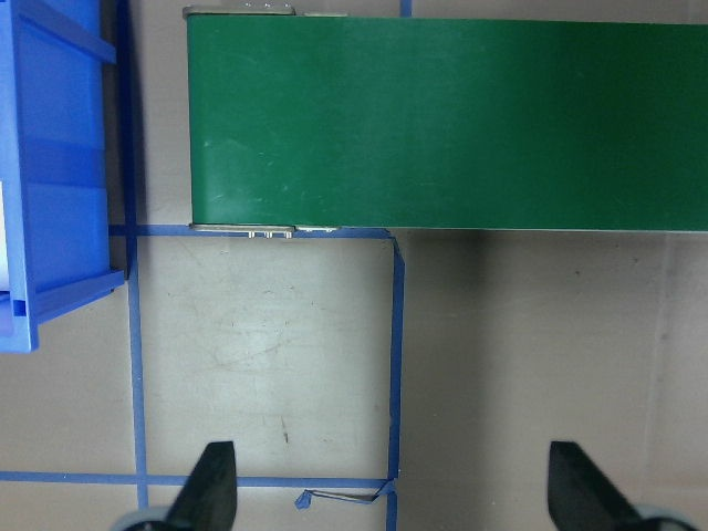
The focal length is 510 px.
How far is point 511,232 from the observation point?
0.46 meters

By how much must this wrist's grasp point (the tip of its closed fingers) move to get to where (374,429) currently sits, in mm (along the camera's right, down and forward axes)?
(4, 95, 322)

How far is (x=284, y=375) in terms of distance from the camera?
476 mm

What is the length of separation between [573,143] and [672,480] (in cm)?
34.6

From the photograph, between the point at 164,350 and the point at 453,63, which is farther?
the point at 164,350

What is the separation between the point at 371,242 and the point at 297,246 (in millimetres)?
66

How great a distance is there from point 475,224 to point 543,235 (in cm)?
10.4

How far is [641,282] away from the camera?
18.20 inches

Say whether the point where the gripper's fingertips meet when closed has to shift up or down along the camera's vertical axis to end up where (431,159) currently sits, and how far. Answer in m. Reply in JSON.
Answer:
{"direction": "up", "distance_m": 0.138}

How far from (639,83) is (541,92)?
0.07 meters

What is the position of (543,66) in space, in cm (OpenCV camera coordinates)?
(13.6, -14.6, 37.3)

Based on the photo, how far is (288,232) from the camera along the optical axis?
0.39 m

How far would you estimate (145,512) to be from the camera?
0.50 m

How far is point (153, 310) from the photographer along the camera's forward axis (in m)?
0.47

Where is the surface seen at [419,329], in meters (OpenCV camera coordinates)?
(0.057, 0.056, 0.469)

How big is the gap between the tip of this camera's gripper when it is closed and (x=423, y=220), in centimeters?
24.7

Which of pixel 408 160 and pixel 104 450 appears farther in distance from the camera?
pixel 104 450

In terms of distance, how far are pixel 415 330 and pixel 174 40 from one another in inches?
12.85

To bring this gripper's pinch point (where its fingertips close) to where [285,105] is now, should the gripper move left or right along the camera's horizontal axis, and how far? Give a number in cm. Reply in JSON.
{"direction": "left", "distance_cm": 6.4}

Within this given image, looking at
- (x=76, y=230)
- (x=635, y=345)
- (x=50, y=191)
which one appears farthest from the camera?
(x=635, y=345)

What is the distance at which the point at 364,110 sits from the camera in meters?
0.38

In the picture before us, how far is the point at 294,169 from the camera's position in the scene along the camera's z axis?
382mm

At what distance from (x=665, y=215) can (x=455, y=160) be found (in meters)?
0.16

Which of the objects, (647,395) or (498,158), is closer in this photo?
(498,158)

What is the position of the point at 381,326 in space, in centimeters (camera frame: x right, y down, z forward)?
(2.2, 5.4, 46.9)

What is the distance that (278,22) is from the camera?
366 millimetres

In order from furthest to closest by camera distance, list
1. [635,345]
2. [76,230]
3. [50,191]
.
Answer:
1. [635,345]
2. [76,230]
3. [50,191]
